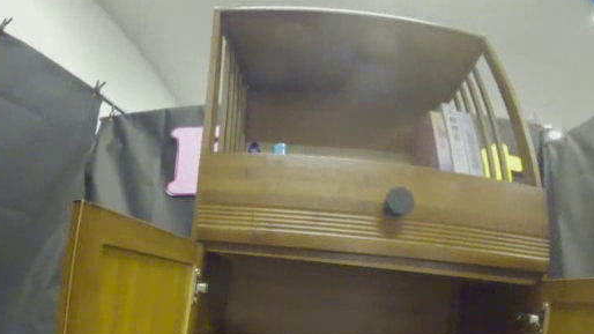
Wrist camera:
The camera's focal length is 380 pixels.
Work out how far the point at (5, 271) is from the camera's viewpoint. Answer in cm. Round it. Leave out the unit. 91
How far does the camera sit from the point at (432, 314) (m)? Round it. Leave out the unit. 0.90
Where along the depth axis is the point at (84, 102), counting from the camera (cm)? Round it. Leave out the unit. 158
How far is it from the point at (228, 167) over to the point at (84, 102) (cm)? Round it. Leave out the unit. 134
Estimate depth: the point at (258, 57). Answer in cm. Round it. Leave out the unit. 106
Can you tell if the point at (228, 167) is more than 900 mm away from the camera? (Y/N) N.
